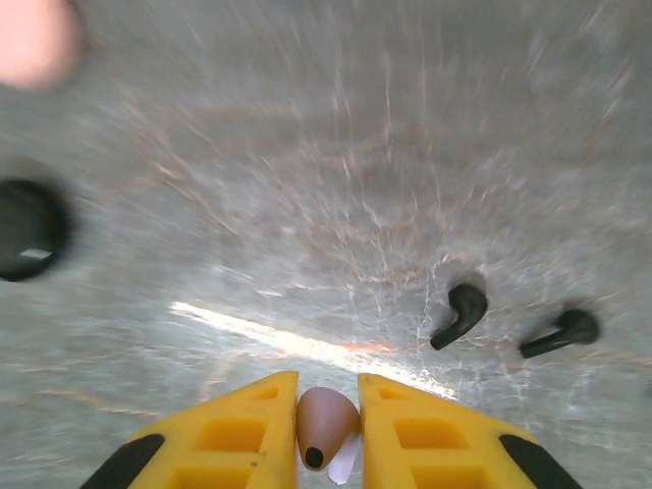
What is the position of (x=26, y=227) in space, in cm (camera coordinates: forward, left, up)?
(18.1, 13.9, 0.6)

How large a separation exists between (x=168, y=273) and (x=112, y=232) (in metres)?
0.034

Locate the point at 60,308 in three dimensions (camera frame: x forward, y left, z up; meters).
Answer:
(0.203, 0.139, -0.034)

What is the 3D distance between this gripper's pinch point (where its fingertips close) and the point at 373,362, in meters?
0.094

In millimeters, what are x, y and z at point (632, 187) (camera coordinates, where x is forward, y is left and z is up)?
(156, -119, 21)

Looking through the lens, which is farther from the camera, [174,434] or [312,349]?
[312,349]

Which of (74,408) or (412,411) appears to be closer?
(412,411)

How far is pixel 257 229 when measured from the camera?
18.1 cm

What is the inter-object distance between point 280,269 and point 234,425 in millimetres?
113

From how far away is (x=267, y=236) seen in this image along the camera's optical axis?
0.181 m

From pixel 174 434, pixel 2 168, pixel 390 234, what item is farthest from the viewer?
pixel 2 168

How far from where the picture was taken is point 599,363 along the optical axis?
0.169m

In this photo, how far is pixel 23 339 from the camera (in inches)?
8.25

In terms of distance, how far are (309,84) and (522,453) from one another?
150 millimetres

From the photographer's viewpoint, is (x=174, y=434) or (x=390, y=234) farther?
(x=390, y=234)

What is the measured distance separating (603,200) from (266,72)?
148 mm

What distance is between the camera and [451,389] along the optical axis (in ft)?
0.592

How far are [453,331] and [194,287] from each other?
4.73 inches

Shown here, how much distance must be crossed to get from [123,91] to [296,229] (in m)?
0.101

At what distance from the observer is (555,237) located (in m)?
0.163

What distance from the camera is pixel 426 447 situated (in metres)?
0.072

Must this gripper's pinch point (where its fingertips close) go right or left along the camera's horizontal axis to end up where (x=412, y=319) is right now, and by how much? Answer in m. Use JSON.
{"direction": "right", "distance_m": 0.036}

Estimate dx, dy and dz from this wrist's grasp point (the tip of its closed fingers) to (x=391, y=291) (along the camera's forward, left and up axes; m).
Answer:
(0.083, -0.027, 0.013)

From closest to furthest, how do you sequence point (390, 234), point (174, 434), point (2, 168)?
point (174, 434)
point (390, 234)
point (2, 168)

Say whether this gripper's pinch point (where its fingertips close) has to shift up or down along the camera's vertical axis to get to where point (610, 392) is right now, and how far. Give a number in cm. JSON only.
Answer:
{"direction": "down", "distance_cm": 3.0}

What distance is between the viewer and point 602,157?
15.6 centimetres

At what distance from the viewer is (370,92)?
164 mm
